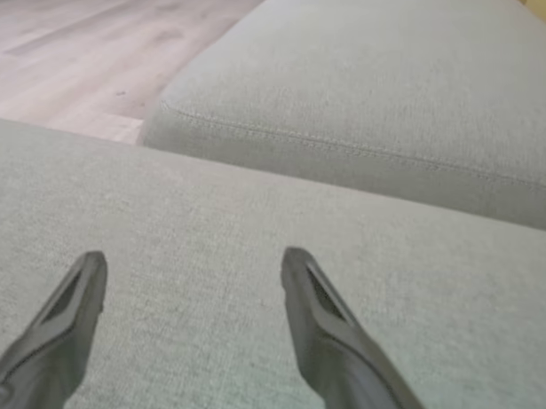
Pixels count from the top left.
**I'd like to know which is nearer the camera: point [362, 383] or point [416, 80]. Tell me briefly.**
point [362, 383]

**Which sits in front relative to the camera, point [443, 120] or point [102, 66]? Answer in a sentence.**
Point [443, 120] is closest.

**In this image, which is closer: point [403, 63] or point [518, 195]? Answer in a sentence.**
Pretty sure it's point [518, 195].

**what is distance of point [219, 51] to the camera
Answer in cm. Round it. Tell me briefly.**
55 cm or so.

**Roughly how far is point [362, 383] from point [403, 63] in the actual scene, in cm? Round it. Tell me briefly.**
Just about 50 cm.

